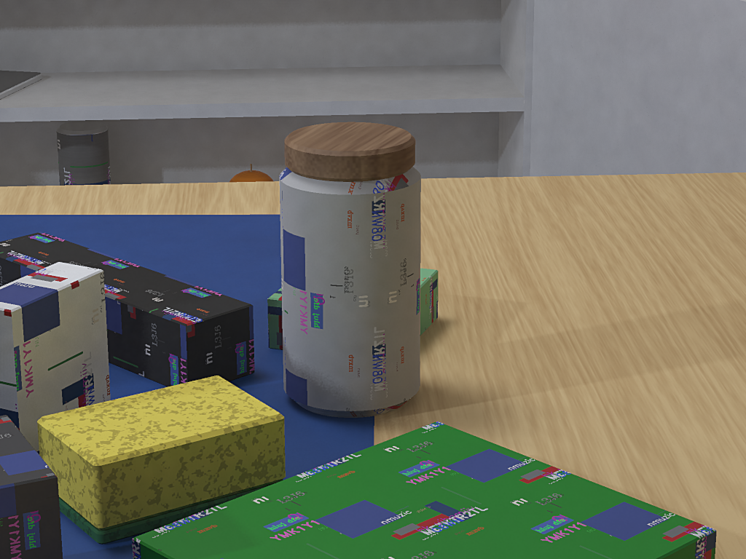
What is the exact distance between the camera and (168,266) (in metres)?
1.122

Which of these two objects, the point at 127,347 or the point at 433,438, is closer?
the point at 433,438

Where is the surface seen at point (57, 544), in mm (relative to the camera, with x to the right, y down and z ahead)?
(-118, 99, 671)

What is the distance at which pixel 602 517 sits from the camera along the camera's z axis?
723 millimetres

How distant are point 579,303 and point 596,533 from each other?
35.5cm

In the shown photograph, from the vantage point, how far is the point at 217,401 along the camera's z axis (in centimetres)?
80.7

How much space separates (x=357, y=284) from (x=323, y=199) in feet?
0.146

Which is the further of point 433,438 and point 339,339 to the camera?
point 339,339

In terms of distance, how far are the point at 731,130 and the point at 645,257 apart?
2.632 feet

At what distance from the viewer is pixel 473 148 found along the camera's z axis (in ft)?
8.081

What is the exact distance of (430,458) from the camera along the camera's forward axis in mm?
779

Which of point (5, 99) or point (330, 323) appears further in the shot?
point (5, 99)

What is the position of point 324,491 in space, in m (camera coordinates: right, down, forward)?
(-0.020, 0.088, 0.747)

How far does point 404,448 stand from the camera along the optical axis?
79.0 cm

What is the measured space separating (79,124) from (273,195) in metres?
1.115

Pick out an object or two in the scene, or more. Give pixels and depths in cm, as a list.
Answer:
- jar [350, 268]: 85.8 cm

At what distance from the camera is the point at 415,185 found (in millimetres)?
867

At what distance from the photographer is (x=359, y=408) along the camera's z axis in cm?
88.1
